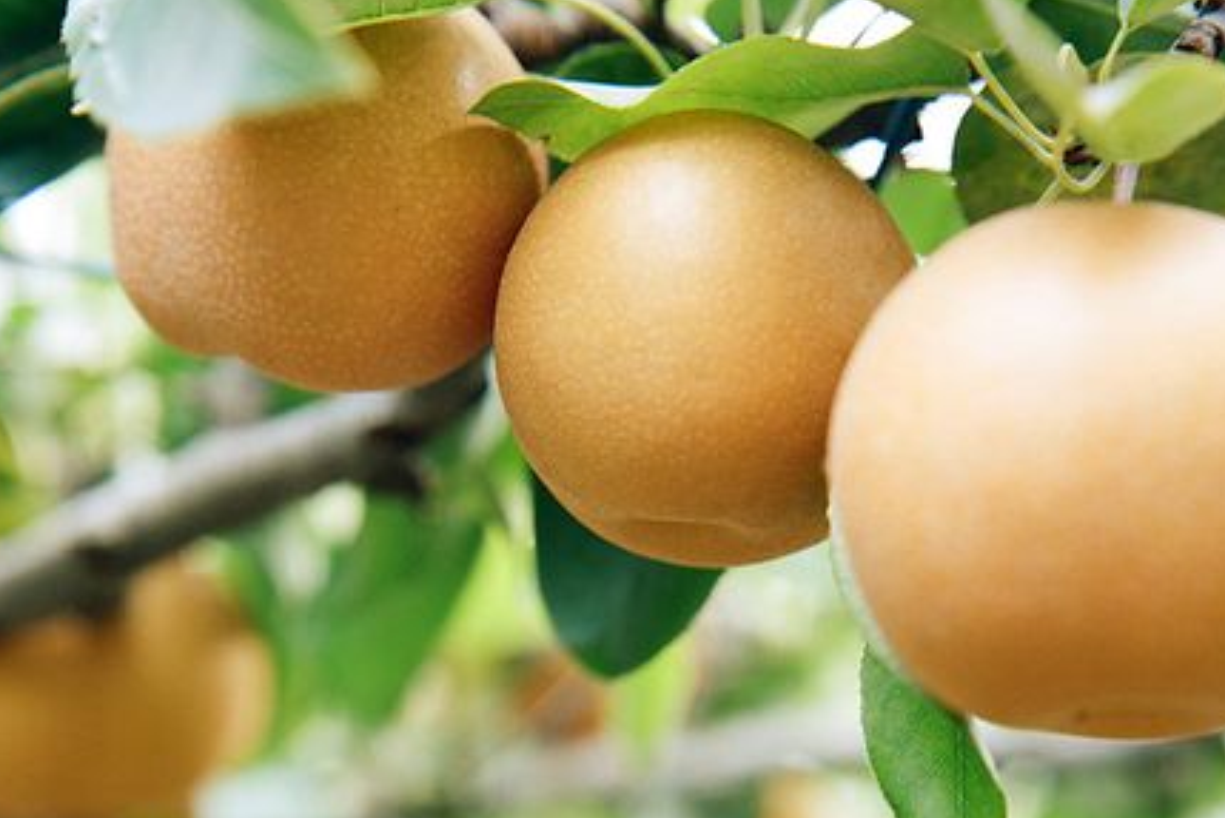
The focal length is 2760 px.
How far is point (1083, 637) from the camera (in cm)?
46.0
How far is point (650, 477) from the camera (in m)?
0.530
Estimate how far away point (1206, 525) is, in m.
0.454
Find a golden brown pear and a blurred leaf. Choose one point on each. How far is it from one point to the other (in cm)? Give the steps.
Golden brown pear: at (690, 334), depth ≈ 52.1 cm
Blurred leaf: at (736, 89), depth ≈ 54.7 cm
Offset across the image ≈ 5.1 cm
Depth offset = 54.7 - 52.1 = 2.6 cm
Distance = √(offset across the image² + depth offset²) = √(5.1² + 2.6²) = 5.7 cm
